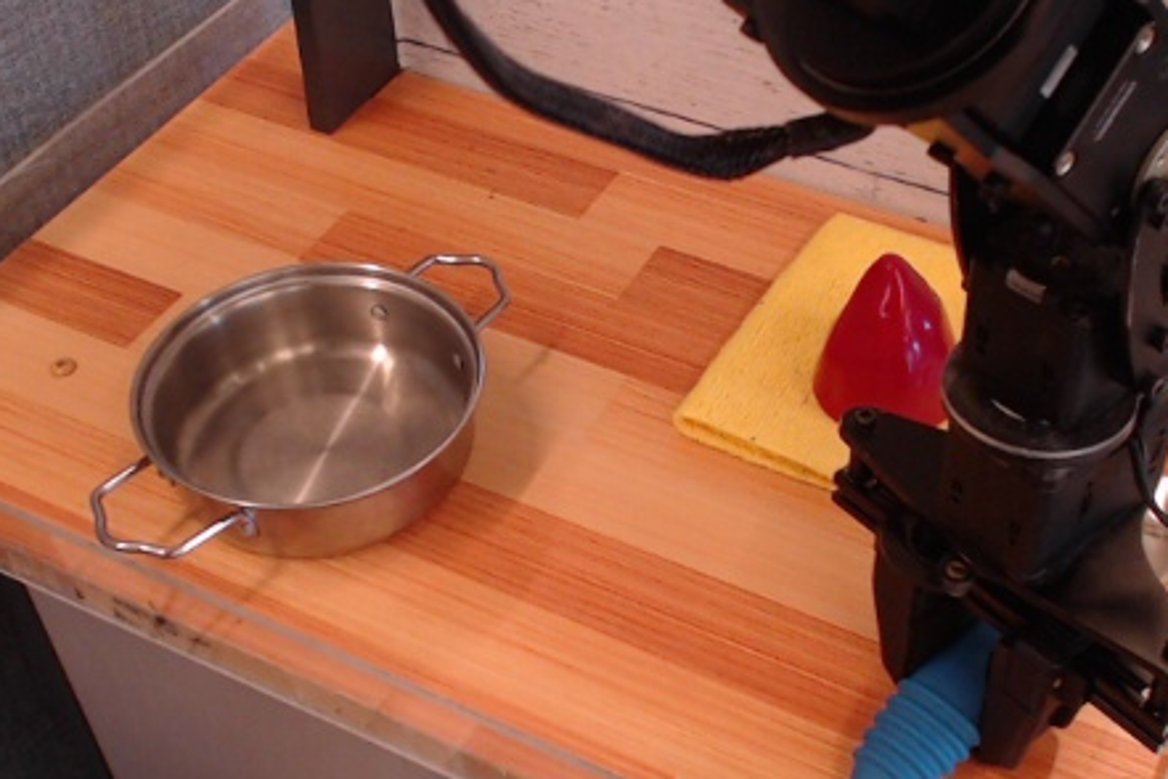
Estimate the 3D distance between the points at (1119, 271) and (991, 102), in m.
0.10
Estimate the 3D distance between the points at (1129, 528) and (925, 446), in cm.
5.1
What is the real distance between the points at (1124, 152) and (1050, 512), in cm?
9.5
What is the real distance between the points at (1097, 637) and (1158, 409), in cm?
5.1
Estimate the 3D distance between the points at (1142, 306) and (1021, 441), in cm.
4.2
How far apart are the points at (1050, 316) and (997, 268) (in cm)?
1.4
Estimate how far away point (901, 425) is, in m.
0.39
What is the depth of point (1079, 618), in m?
0.35
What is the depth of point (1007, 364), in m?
0.32
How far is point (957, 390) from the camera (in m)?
0.34
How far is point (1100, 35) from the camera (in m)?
0.26
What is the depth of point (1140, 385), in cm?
31.4
